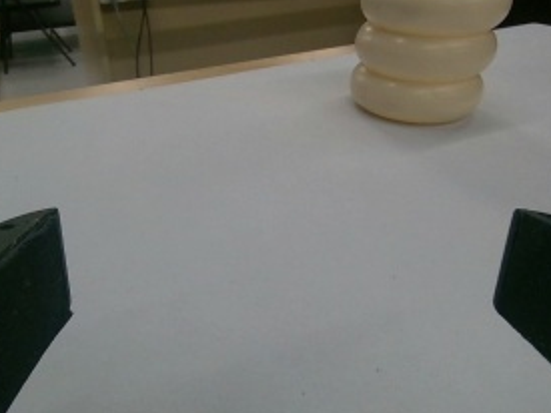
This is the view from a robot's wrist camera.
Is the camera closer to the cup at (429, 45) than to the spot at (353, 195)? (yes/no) No.
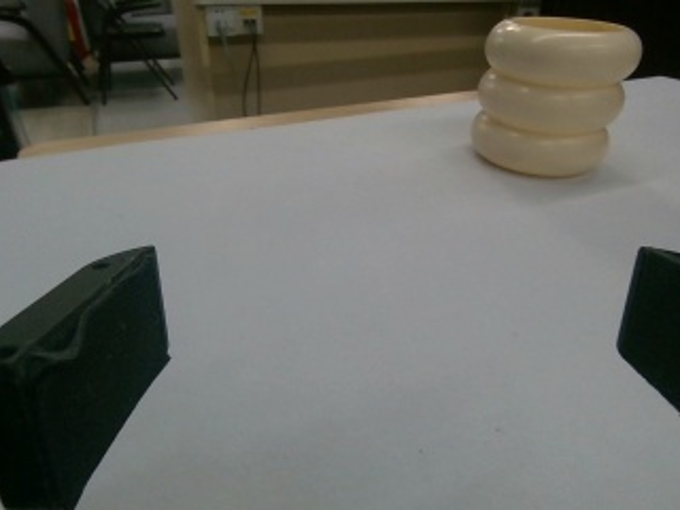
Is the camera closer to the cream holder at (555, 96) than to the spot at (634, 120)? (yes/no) Yes.
